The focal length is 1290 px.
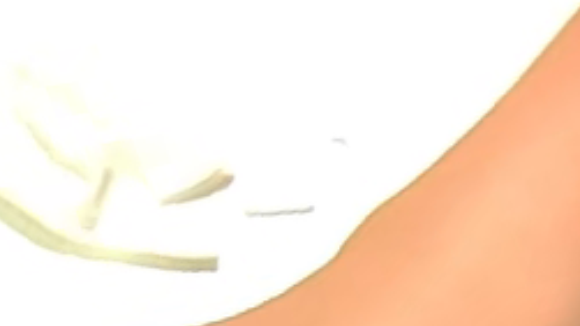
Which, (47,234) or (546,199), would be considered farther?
(47,234)

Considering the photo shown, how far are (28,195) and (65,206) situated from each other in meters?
0.012

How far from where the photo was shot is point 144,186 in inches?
15.23

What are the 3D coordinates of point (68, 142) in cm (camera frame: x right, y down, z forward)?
(-6.8, -0.6, 39.5)

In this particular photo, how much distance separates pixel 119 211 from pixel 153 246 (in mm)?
15

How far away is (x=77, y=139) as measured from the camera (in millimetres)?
395

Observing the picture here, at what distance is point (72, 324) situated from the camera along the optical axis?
1.185 ft

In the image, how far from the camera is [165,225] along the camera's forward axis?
0.382 m

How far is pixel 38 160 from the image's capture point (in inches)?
15.49

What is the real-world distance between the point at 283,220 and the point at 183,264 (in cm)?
3.4

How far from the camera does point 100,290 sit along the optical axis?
36.8 cm

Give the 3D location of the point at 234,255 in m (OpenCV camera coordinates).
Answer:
(-0.016, 0.027, 0.378)

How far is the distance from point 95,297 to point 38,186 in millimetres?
41

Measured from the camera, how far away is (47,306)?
1.195 ft

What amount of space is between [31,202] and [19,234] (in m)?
0.011

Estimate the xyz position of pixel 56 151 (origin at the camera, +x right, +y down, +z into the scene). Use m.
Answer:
(-0.072, -0.004, 0.395)

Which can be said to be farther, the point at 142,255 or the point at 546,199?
the point at 142,255

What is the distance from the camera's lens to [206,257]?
1.236ft

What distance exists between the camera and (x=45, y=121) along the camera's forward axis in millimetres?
401
